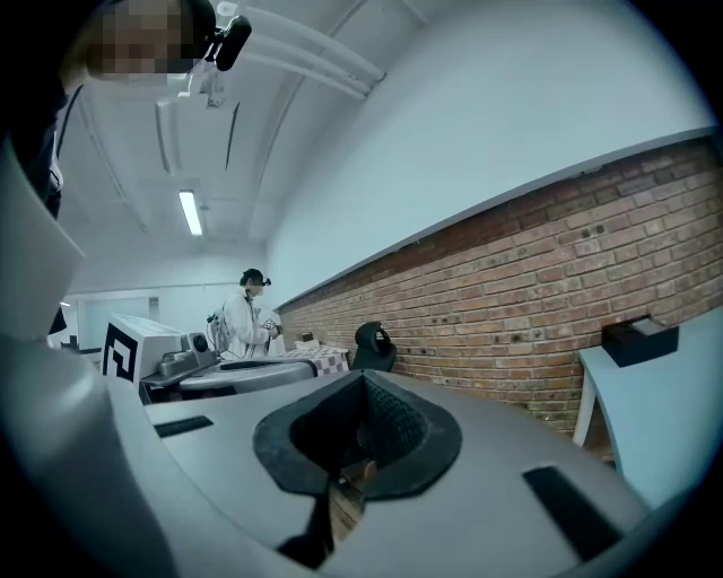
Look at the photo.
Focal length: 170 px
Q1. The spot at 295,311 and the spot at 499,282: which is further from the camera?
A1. spot at 295,311

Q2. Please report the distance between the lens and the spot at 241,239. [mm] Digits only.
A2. 3311

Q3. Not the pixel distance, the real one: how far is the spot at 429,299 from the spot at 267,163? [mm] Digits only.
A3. 2449

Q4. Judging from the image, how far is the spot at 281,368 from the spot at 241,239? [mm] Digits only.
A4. 4379

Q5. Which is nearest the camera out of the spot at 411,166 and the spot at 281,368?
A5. spot at 281,368

